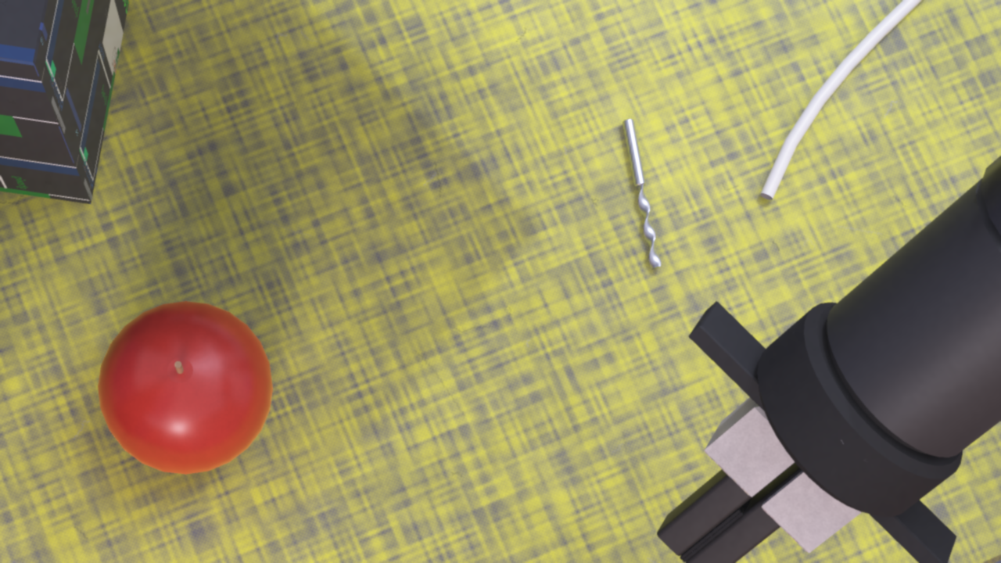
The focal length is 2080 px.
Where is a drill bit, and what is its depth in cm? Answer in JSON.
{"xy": [640, 186], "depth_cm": 85.6}
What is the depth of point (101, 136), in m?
0.84
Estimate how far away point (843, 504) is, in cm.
63.1
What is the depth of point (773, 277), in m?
0.85
